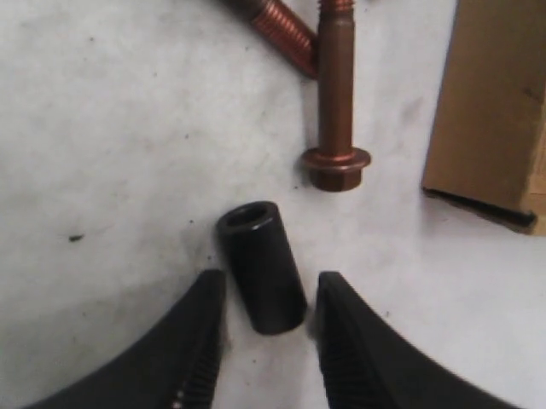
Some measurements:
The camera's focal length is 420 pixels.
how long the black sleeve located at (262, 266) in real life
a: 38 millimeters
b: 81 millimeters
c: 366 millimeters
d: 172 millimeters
a
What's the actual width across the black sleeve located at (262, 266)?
17 millimeters.
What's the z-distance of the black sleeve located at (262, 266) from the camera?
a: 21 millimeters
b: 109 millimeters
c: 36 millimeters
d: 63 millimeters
b
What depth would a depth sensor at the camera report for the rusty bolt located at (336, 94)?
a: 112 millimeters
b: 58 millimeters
a
